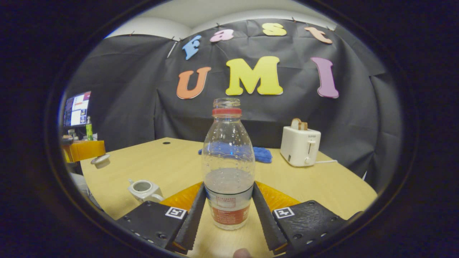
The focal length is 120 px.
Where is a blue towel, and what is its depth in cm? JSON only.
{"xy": [263, 157], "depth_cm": 49.0}
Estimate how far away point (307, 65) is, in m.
0.480
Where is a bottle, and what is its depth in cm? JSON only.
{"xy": [228, 156], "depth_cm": 10.1}
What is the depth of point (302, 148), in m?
0.380
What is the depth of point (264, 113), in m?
0.639
